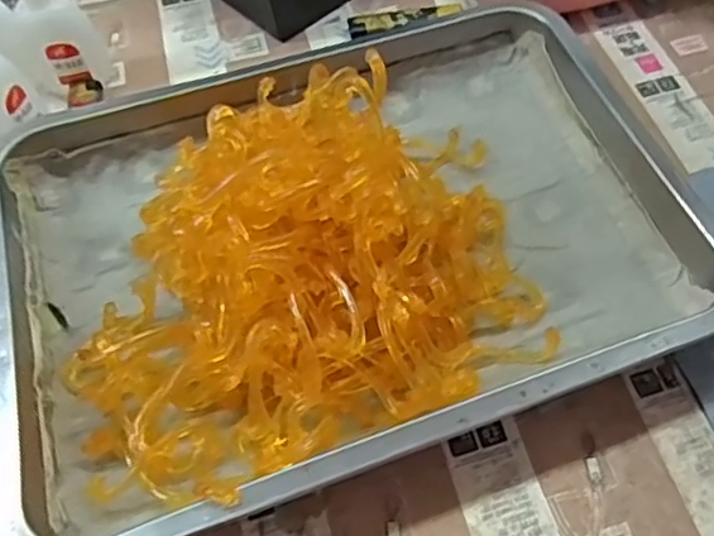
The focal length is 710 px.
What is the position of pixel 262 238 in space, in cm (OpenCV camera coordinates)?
(-4.2, -1.4, 34.0)

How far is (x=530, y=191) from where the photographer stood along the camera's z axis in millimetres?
408

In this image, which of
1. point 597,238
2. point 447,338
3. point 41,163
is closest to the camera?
point 447,338

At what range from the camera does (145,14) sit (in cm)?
52.8

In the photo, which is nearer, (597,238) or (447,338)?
(447,338)

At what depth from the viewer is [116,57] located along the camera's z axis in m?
0.505

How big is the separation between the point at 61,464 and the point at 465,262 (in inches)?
8.04

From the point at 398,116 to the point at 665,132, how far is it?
0.166 meters

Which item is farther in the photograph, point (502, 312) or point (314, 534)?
point (502, 312)

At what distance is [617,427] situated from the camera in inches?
12.86

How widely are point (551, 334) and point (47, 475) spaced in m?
0.232

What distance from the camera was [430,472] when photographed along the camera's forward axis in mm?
325

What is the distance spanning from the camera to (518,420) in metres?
0.333

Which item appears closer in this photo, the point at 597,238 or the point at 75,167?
the point at 597,238

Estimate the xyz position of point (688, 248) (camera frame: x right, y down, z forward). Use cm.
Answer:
(17.0, -1.0, 34.9)

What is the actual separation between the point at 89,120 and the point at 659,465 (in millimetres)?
353

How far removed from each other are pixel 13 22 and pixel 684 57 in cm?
41.7

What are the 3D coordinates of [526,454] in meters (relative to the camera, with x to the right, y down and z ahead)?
(0.080, 0.087, 0.325)

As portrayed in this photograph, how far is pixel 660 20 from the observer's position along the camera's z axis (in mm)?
474

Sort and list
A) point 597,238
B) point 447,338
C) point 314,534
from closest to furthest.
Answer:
point 314,534
point 447,338
point 597,238

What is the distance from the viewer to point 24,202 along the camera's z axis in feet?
1.341

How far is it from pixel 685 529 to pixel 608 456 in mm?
44

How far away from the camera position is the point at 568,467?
1.046 ft
